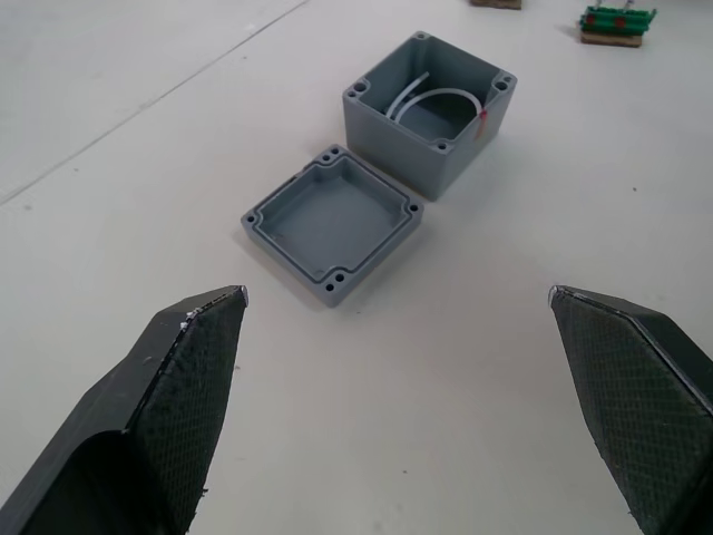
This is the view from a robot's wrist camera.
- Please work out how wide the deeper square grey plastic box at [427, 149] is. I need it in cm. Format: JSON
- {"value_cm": 8.3}
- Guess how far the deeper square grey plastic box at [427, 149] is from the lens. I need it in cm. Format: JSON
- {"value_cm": 23.3}
